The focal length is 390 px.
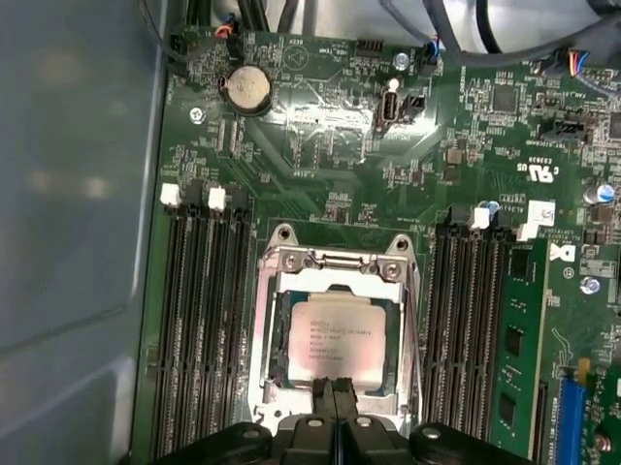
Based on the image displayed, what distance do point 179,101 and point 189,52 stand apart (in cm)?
2.4

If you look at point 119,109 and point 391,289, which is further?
point 391,289

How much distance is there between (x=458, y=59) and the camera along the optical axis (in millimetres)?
170

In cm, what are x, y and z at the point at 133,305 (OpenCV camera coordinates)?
(-7.9, 3.1, 17.4)

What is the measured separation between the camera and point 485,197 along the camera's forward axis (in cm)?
18.4

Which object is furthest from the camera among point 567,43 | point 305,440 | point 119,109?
point 567,43

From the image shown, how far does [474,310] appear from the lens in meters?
0.18

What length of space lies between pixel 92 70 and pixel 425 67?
13.7 cm

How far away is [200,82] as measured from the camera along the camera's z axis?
0.18 meters

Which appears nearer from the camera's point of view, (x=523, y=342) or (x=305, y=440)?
(x=305, y=440)

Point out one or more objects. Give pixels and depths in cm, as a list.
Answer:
- case wall [69, 194]: 12.1 cm
- cpu [335, 340]: 17.4 cm
- green memory stick [514, 349]: 16.4 cm

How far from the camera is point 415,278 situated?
0.18m

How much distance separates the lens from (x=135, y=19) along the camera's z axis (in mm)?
152

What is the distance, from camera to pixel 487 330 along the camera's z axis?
179 mm

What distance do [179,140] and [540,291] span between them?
171mm

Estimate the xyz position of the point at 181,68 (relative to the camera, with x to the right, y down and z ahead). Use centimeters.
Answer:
(-6.0, -8.0, 18.1)

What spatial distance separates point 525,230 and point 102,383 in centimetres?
18.7

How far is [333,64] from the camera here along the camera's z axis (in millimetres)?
184
